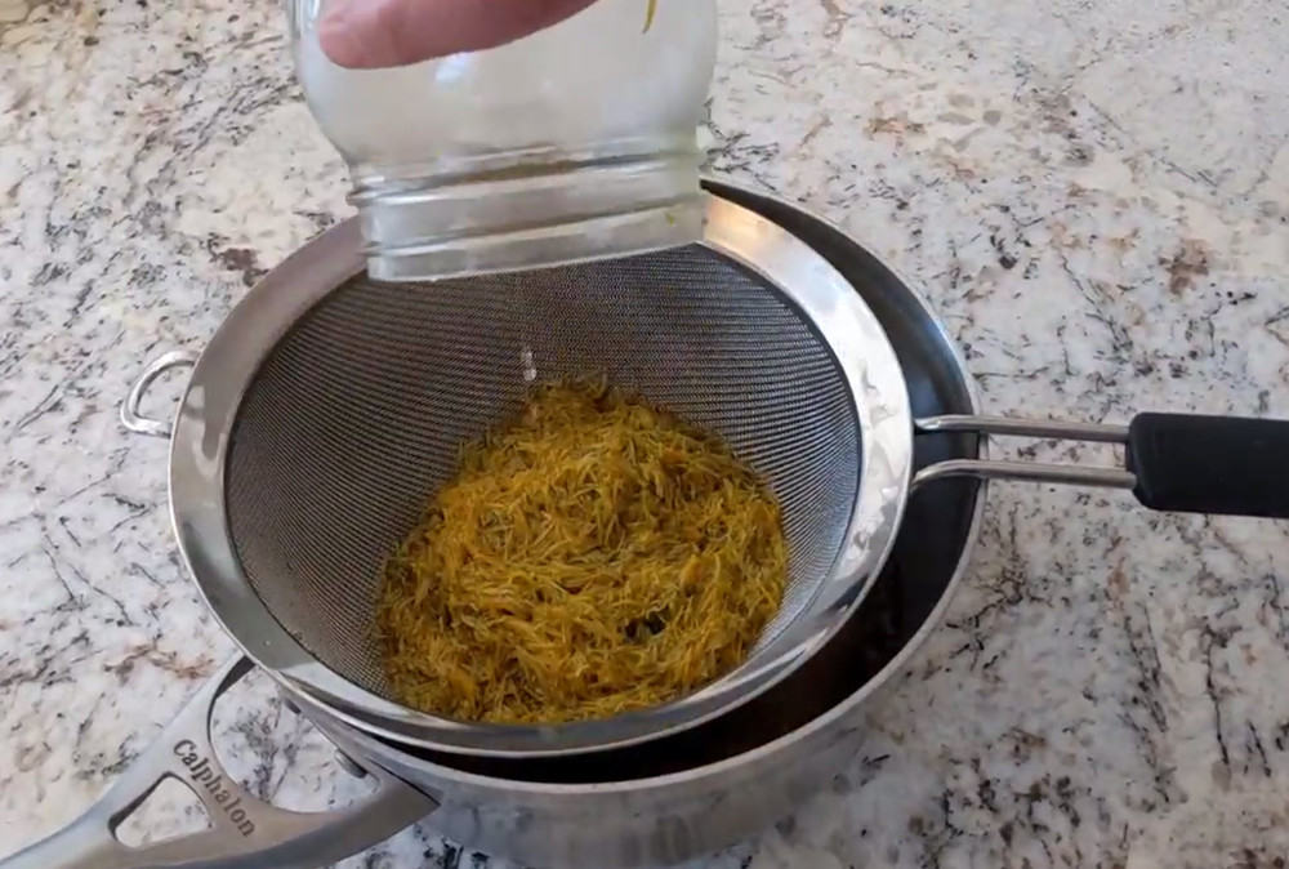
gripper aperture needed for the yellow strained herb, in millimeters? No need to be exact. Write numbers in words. one hundred ten millimetres
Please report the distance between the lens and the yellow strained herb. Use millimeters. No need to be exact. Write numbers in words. five hundred seven millimetres
